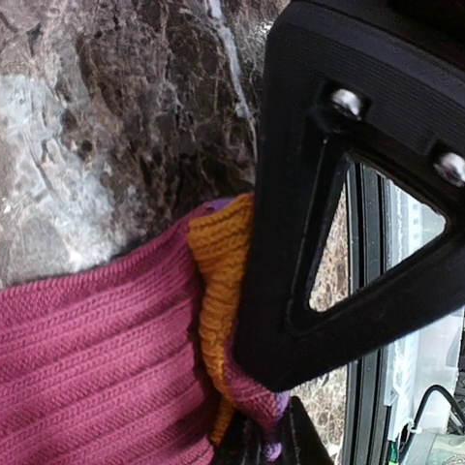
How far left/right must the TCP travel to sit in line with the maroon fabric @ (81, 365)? About 3.9 cm left.
